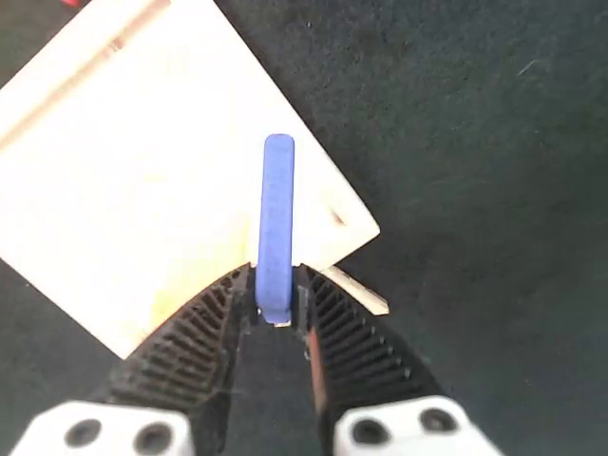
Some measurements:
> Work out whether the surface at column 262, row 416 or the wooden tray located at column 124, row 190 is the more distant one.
The surface at column 262, row 416
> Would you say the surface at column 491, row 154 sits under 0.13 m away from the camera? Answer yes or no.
No
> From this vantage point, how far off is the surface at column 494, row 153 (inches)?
6.7 in
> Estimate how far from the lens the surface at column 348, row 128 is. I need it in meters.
0.163 m
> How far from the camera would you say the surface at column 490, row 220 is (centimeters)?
18.1 cm
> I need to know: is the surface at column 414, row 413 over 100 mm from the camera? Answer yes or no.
No
